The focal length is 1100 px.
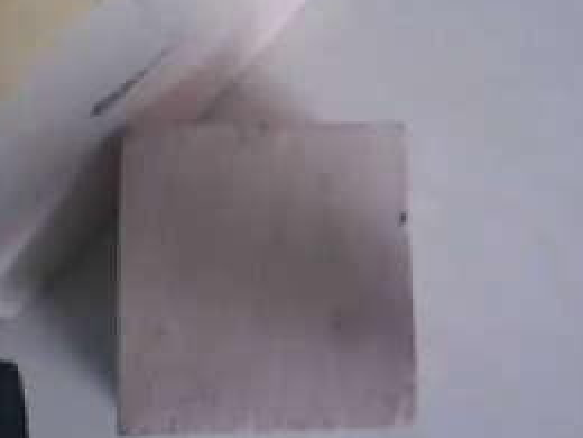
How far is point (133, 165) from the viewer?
0.478ft

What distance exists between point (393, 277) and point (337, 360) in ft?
0.042

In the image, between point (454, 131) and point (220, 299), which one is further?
point (454, 131)

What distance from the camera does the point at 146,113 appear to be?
0.155 meters

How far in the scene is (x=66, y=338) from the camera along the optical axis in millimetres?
182

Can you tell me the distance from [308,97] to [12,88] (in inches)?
3.42

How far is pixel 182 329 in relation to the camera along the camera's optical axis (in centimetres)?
14.3

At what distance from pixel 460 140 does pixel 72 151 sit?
0.075 metres

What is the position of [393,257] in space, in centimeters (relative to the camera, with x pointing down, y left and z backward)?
(0.5, -1.3, -14.5)

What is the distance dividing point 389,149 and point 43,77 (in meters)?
0.052

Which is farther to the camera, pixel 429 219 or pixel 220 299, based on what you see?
pixel 429 219

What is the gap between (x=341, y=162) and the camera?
14.6 cm

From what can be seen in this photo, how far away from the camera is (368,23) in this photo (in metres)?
0.191

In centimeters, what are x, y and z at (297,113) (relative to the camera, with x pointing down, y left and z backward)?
(-1.8, -0.1, -18.8)

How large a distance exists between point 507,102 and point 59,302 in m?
0.083

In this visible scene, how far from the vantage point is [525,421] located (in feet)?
0.597

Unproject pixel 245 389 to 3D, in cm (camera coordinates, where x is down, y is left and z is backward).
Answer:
(2.1, 0.6, -14.2)

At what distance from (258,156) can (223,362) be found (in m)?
0.027

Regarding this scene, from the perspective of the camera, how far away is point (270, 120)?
0.187 m

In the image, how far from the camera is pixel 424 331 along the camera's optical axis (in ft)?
0.602
